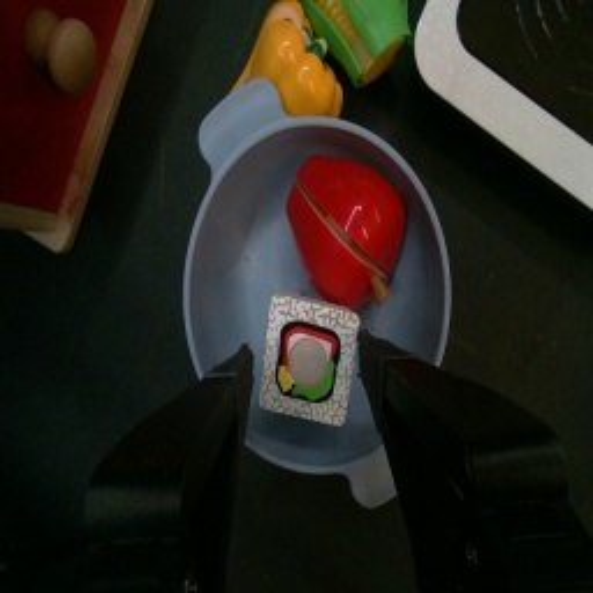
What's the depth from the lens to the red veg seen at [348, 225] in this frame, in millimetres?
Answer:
It's about 166 millimetres away.
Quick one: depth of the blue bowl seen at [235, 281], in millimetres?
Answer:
Estimated at 211 millimetres.
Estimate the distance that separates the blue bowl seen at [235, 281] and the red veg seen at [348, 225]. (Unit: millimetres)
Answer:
About 77 millimetres.
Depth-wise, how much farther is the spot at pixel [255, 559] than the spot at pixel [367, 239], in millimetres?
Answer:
About 72 millimetres further away.
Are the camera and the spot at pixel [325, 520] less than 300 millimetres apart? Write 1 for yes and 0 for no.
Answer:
1
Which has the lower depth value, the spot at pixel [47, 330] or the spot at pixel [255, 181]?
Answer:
The spot at pixel [255, 181] is nearer the lens.
